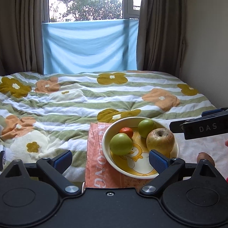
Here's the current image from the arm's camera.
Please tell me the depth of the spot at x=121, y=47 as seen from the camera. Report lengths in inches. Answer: 58.0 inches
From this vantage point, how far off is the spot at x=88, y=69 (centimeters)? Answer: 153.2 centimeters
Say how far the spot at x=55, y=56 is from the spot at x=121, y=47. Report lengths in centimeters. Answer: 80.9 centimeters
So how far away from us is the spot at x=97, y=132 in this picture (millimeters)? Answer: 382 millimeters
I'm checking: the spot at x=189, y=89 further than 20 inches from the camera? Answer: yes
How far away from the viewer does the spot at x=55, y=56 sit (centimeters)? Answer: 136.7 centimeters
